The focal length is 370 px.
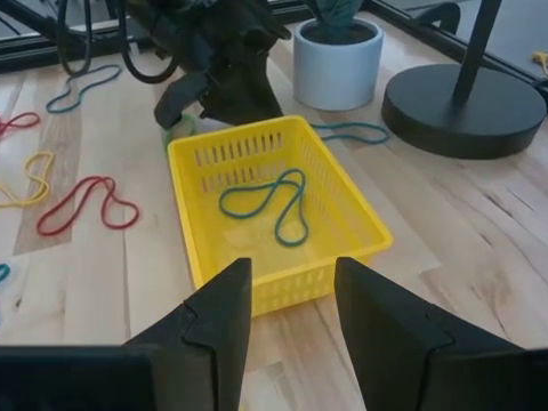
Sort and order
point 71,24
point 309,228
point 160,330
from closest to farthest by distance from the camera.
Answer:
point 160,330, point 309,228, point 71,24

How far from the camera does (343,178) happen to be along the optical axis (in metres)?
0.252

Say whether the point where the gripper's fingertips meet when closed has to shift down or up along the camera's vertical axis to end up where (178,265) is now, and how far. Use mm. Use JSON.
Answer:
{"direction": "down", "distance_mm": 26}

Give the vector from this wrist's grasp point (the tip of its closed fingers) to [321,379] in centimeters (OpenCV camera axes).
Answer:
(2.1, 8.1, 10.5)

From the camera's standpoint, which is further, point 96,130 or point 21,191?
point 96,130

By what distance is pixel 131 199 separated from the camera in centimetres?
33.3

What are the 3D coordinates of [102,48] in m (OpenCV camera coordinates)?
(-0.274, -0.250, 0.579)

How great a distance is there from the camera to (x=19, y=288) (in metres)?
0.265

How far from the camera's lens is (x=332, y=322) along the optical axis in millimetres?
240

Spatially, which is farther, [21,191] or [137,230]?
[21,191]

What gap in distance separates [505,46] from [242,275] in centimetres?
313.5

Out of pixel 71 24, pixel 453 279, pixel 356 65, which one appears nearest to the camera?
pixel 453 279

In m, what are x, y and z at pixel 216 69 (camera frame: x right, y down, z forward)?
(-0.054, -0.127, 0.345)

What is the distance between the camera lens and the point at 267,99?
1.248 feet

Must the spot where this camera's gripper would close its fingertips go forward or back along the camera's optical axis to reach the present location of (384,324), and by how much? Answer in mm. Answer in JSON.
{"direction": "back", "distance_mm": 35}

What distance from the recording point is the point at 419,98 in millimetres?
387

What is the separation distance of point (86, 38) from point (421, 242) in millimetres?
578

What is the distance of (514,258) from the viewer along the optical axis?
0.894 ft

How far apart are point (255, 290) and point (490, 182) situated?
0.248 meters

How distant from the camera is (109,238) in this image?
29.9cm

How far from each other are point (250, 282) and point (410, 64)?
0.506 metres

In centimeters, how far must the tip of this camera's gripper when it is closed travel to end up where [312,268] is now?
10.1

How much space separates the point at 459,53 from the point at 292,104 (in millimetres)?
249

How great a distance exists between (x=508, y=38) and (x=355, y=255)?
10.362ft

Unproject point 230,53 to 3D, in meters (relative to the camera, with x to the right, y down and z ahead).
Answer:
(-0.042, -0.143, 0.347)

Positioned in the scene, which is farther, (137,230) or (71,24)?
(71,24)

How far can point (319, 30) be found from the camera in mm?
415
